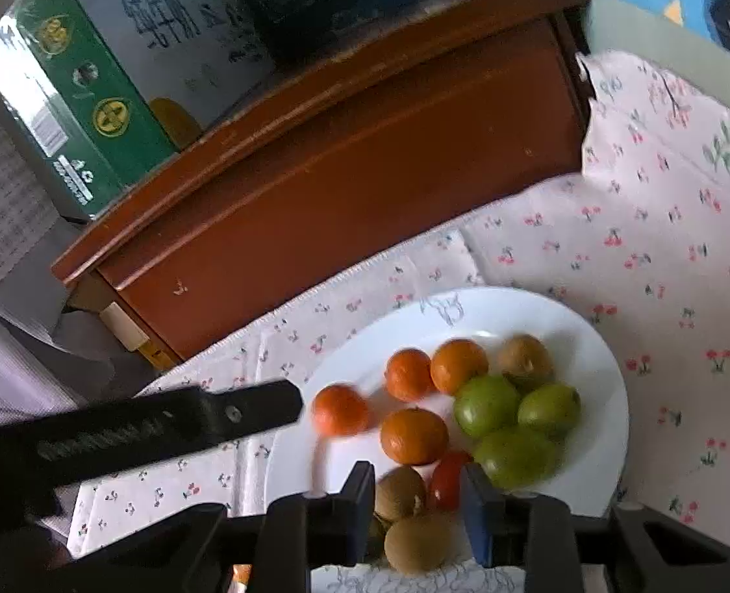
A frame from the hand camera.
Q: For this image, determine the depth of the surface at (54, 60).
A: It's roughly 275 millimetres from the lens.
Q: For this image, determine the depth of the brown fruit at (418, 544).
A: It's roughly 181 millimetres from the lens.
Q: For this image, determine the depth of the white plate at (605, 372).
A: It's roughly 205 millimetres from the lens.
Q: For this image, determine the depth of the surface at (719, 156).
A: It's roughly 192 millimetres from the lens.
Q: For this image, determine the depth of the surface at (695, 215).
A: It's roughly 236 millimetres from the lens.
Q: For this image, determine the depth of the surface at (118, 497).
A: It's roughly 361 millimetres from the lens.
